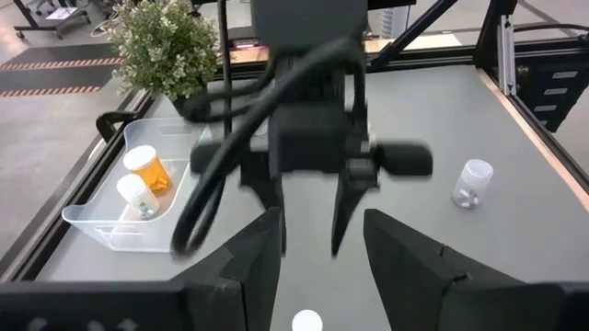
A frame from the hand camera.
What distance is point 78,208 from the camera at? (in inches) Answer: Around 14.7 inches.
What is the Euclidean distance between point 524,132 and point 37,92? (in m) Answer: Around 3.291 metres.
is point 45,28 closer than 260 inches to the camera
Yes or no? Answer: Yes.
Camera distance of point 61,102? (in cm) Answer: Around 233.4 centimetres.
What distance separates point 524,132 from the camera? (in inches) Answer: Around 18.9 inches.
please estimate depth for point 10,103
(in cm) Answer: Around 239.5 centimetres.
